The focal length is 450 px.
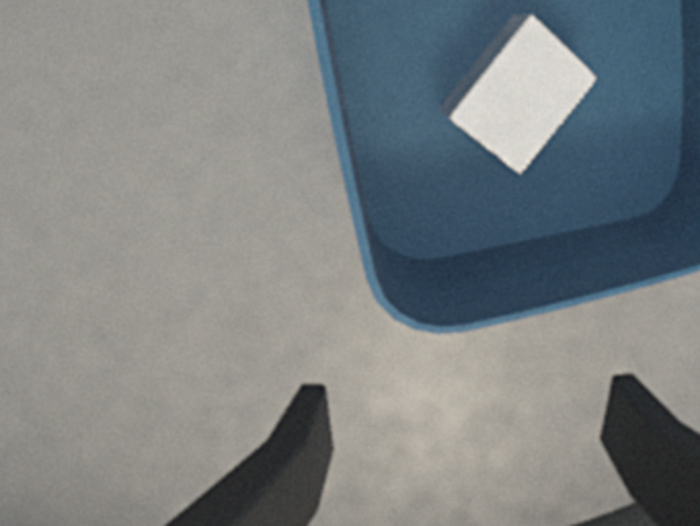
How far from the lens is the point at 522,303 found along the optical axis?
7.90 inches

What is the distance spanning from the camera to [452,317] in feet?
0.668

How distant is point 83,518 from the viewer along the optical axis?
1.356 ft

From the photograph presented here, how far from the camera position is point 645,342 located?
29.7 centimetres

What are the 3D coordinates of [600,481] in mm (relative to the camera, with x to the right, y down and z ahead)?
(257, 237, 391)

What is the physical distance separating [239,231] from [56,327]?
0.168 m

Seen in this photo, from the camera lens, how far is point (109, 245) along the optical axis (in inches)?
9.90

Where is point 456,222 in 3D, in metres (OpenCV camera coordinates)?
(0.059, -0.022, 0.244)

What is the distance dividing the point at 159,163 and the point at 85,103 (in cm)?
5.6

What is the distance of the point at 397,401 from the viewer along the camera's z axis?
31.3 cm

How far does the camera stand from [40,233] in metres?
0.247

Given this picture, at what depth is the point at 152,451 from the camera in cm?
34.2

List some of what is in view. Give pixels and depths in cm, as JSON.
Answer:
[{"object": "block", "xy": [518, 91], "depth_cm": 18.5}]
